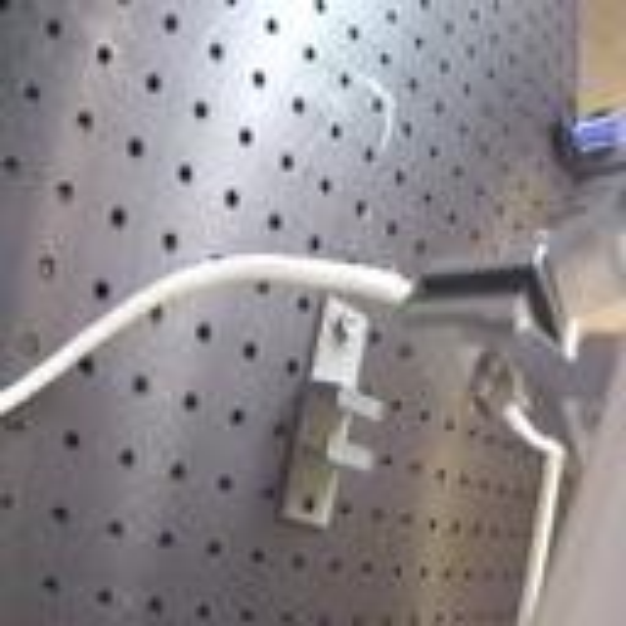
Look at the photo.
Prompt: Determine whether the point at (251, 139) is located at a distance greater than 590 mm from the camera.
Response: No.

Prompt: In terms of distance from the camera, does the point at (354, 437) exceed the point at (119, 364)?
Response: Yes.

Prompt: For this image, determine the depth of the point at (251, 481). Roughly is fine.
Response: 249 mm.

